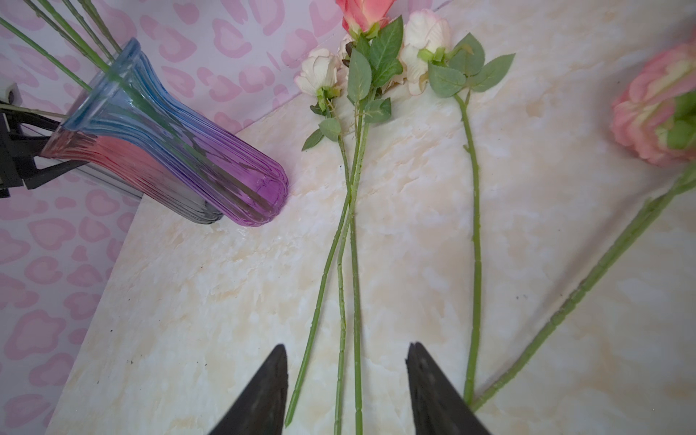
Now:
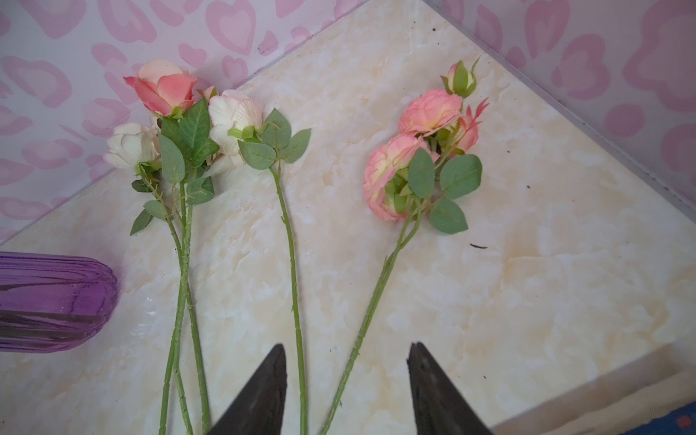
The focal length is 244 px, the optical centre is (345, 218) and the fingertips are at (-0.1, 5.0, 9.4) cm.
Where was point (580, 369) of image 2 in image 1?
out of view
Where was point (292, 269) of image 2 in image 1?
[475, 200]
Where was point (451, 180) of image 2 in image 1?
out of view
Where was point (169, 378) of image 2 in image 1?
[327, 271]
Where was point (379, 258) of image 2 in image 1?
[616, 206]
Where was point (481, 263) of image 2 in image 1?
out of view
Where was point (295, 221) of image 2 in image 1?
[480, 152]
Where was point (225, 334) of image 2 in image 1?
[383, 249]
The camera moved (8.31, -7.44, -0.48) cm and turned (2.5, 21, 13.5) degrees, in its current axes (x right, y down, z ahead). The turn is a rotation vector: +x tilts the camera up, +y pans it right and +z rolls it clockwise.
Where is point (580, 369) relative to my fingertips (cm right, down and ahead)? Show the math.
In image 1: out of view, so can't triangulate
Estimated depth ≈ 18.0 cm
Right of the camera ≈ 17.4 cm
Down from the camera ≈ 10.5 cm
From the fingertips = (right, down, depth) − fingertips = (17.4, 10.5, 18.0) − (-0.1, 5.0, 9.4) = (17.5, 5.5, 8.6) cm
Would the fingertips close on that exact spot? no
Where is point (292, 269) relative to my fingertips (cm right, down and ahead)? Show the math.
In image 1: (475, 200)
Lens distortion: small
With the camera's turn undone = (475, 200) rotated by (-2.5, -21, -13.5) degrees = (370, 195)
Disparity in x = 370 − 292 = 78 px
Pixels from centre = 370 − 345 = 25 px
Depth = (focal length × move right − pixels from centre × move ahead) / disparity = (244 × 8.31 − 25 × (-0.48)) / 78 = (2027.64 − (-12)) / 78 = 2039.64 / 78 = 26.1 cm
Right of the camera ≈ -5.7 cm
Down from the camera ≈ 5.1 cm
From the fingertips = (right, down, depth) − fingertips = (-5.7, 5.1, 26.1) − (-0.1, 5.0, 9.4) = (-5.6, 0.1, 16.7) cm
Would the fingertips close on that exact spot? no
